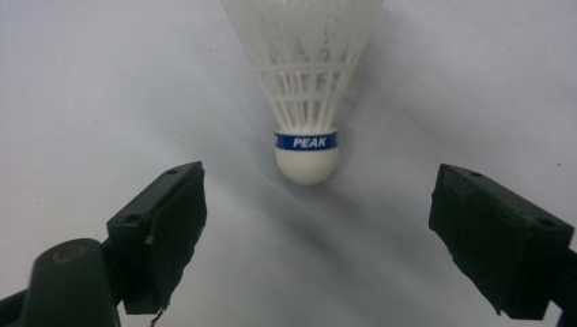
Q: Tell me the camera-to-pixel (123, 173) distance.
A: 134 mm.
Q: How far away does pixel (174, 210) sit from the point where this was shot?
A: 75 mm.
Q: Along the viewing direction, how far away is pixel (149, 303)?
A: 66 mm.
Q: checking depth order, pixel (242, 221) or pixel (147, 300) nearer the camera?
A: Pixel (147, 300).
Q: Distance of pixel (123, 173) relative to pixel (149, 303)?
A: 85 mm.
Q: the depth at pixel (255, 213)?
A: 134 mm.
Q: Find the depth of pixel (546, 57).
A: 134 mm.
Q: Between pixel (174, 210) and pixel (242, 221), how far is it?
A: 61 mm.
